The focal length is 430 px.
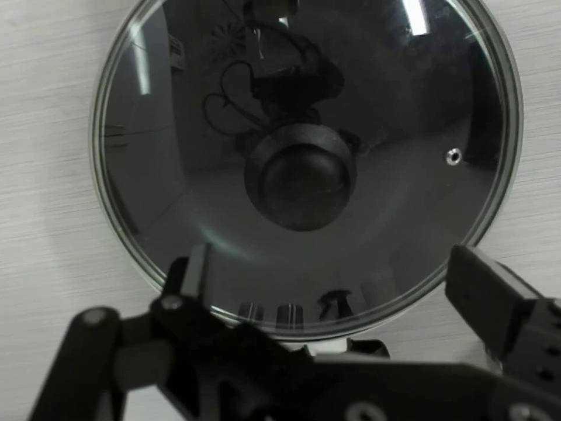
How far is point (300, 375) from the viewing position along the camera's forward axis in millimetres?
84

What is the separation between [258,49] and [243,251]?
0.170 metres

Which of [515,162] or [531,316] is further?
[515,162]

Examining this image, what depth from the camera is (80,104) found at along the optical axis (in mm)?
350

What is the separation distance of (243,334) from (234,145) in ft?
0.919

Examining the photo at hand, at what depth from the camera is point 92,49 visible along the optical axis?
0.337m

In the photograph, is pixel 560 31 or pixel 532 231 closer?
pixel 560 31

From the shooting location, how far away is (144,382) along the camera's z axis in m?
0.111

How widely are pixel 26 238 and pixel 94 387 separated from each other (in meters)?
0.367

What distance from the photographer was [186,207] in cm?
36.6

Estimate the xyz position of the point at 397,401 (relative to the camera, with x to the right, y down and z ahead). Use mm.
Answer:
(23, 38, 87)

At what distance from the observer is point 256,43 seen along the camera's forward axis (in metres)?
0.334

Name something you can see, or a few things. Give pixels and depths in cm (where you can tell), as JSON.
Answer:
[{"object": "knob", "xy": [304, 185], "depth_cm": 21.8}, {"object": "lid", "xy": [387, 199]}]

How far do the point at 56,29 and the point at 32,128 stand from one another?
85 millimetres

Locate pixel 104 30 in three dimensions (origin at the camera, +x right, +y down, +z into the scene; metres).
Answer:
(-0.140, -0.143, 0.332)

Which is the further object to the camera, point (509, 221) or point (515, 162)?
point (509, 221)

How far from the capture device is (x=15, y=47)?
13.17 inches

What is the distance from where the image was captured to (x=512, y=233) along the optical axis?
0.398m
